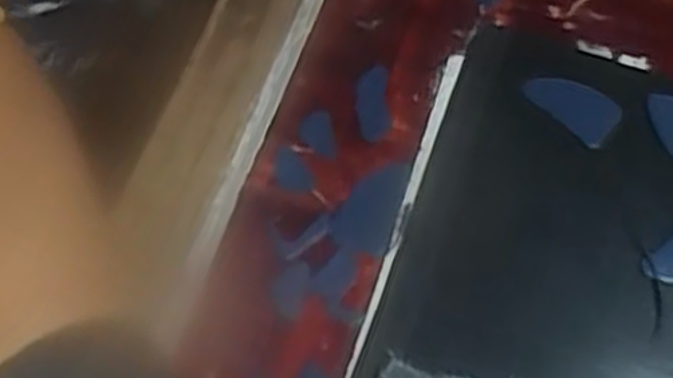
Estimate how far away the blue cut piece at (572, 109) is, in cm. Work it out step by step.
Edge pixels: (527, 80), (605, 143)
True span ~ 4.1 cm
Span in pixels = sqrt((605 - 527)**2 + (143 - 80)**2) = 100 px
Focal length ~ 950 px
Depth = focal length * true span / span in pixels = 950 * 4.1 / 100 = 38.9 cm
